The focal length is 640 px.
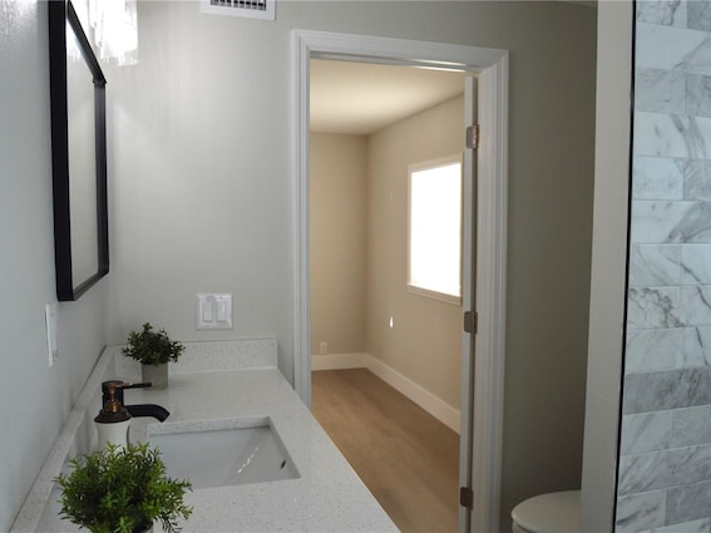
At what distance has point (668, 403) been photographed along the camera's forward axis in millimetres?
1894

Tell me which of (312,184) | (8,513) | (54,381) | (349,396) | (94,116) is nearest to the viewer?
(8,513)

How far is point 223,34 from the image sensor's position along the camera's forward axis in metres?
2.29

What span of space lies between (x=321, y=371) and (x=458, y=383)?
2.23 meters

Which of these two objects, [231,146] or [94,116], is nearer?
[94,116]

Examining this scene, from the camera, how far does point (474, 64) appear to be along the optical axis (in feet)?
8.49

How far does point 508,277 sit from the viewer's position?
267 centimetres

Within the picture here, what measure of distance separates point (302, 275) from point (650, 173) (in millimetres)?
1235

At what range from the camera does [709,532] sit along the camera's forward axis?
6.50 ft

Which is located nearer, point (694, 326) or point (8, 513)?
point (8, 513)

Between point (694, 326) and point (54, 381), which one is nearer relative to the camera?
point (54, 381)

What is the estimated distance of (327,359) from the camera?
6869 millimetres

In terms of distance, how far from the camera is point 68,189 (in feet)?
3.95

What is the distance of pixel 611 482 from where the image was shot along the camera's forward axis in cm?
184

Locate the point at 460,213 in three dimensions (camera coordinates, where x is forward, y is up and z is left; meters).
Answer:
(4.88, 0.40, -0.81)

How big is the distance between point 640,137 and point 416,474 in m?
2.71

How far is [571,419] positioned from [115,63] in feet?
7.55

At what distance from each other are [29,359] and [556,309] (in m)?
2.25

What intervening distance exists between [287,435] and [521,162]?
1653 mm

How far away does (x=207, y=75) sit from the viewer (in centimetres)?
228

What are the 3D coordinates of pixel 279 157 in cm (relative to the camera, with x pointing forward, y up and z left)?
(237, 40, 28)

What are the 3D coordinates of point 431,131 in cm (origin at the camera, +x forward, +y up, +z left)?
(537, 114, -65)

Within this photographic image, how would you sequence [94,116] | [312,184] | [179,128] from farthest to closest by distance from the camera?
[312,184], [179,128], [94,116]
